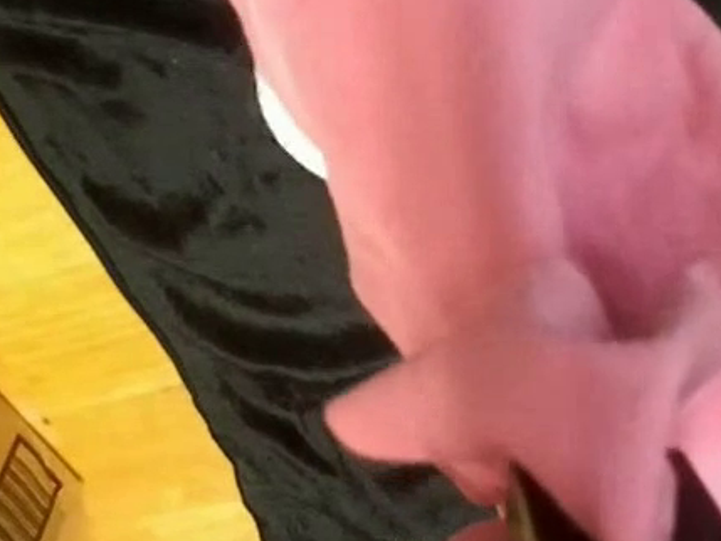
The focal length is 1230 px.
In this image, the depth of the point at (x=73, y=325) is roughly 58 centimeters.
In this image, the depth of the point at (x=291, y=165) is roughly 50 centimeters.
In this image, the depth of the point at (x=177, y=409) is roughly 60 centimeters.
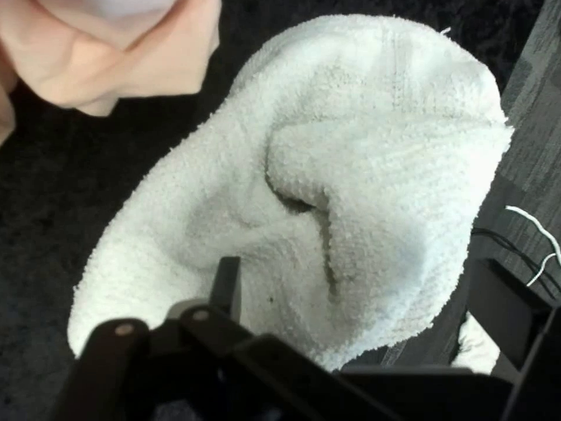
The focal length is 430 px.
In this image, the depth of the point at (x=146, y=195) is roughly 18 centimeters.
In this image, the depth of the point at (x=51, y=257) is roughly 20 centimeters.
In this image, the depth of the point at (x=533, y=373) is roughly 9 centimeters.
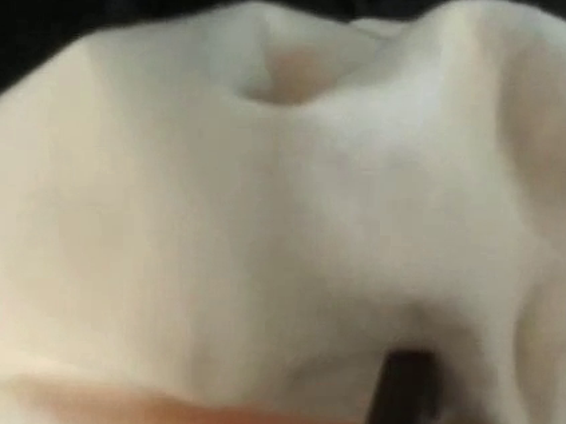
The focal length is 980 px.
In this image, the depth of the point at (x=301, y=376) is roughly 16 centimeters.
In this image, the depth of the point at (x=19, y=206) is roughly 17 centimeters.
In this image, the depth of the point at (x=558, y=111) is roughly 15 centimeters.
